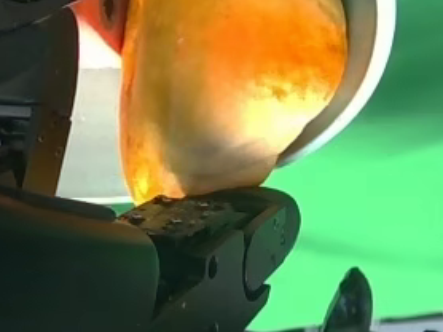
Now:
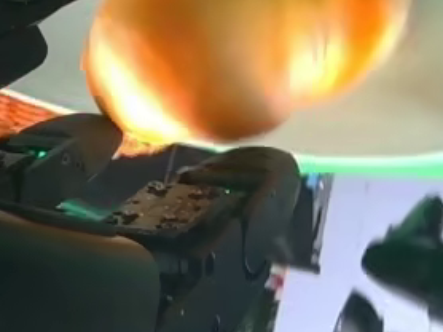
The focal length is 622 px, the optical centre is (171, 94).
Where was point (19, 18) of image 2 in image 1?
on the gripper
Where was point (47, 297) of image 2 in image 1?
on the gripper
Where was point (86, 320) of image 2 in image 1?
on the gripper
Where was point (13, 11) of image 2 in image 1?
on the gripper
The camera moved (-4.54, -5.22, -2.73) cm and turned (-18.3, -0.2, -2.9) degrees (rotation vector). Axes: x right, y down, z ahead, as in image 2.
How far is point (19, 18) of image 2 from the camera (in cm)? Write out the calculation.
In image 1: it moves with the camera, so can't triangulate
Depth ≈ 8.0 cm
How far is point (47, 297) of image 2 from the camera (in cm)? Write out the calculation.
In image 1: it moves with the camera, so can't triangulate
Depth ≈ 6.4 cm
